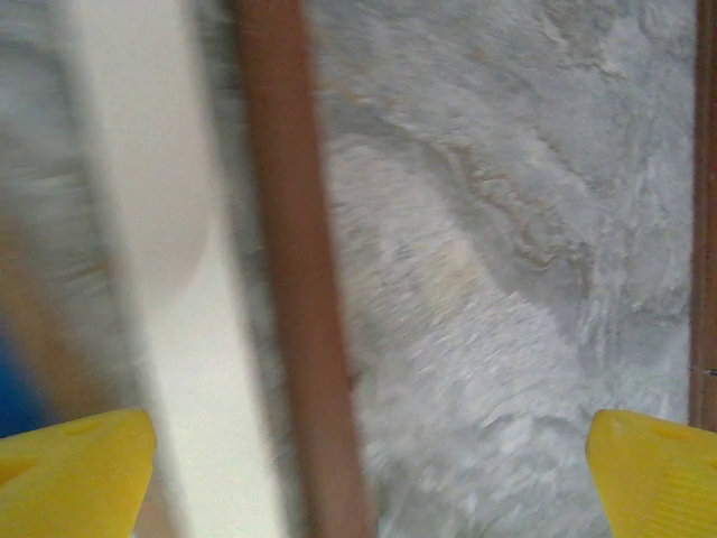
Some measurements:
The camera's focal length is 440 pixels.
**Question:** Next, the distance between pixel (170, 206) and pixel (587, 309).
A: 38.7 cm B: 20.6 cm C: 73.0 cm
**Answer:** B

**Question:** Quick one: depth of pixel (217, 286)?
A: 20.4 cm B: 11.3 cm
**Answer:** B

**Question:** I'd like to know the distance between pixel (613, 290) and pixel (188, 224).
A: 2.8 cm B: 11.3 cm C: 22.6 cm D: 5.7 cm
**Answer:** C

**Question:** Depth of pixel (259, 272) from the viewer?
A: 100.6 cm B: 24.3 cm C: 11.9 cm D: 49.4 cm
**Answer:** C

**Question:** What's the as-the-crow-flies distance from pixel (259, 272) to pixel (428, 72)?
A: 9.0 cm B: 1.1 cm C: 2.3 cm D: 4.5 cm
**Answer:** A

**Question:** For this image, determine the depth of pixel (428, 72).
A: 15.0 cm B: 7.2 cm C: 3.4 cm
**Answer:** A

**Question:** Am I right that pixel (170, 206) is closer to the camera than pixel (587, 309), or not?
A: No B: Yes
**Answer:** B

**Question:** Is pixel (188, 224) more than 6 cm from where the picture was taken?
A: Yes B: No
**Answer:** A

